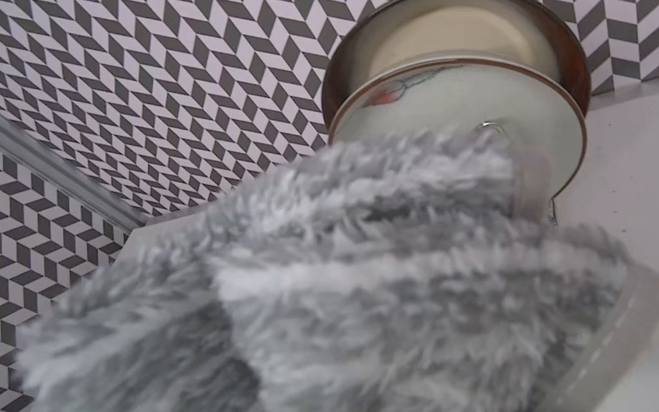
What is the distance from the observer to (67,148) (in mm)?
708

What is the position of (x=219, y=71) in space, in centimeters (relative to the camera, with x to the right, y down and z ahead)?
(-12.2, -14.3, 51.2)

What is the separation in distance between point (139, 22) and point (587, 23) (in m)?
0.450

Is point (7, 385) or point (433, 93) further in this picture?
point (7, 385)

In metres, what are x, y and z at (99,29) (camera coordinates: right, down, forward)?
(-0.250, -0.182, 0.510)

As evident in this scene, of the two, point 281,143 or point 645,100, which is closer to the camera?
point 645,100

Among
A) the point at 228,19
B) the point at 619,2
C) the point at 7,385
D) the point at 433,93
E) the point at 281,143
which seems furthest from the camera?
the point at 7,385

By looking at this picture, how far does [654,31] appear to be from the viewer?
351 millimetres

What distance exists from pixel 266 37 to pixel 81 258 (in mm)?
513

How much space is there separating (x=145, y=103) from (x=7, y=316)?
1.191 ft

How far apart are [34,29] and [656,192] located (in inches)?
26.04

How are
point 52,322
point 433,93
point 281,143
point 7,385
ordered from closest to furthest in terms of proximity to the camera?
point 52,322 → point 433,93 → point 281,143 → point 7,385

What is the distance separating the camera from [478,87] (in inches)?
10.07

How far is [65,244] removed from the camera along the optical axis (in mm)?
737

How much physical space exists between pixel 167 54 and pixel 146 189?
0.292 m

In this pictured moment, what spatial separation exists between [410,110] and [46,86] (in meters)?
0.543

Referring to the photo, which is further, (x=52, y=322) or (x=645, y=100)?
(x=645, y=100)

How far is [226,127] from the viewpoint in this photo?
0.580m

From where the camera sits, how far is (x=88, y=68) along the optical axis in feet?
1.842

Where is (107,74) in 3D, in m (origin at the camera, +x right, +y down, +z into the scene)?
(-0.266, -0.149, 0.561)

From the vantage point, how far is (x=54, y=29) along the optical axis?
1.731 ft

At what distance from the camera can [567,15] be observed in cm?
36.1

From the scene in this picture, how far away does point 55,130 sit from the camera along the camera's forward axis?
2.228 feet
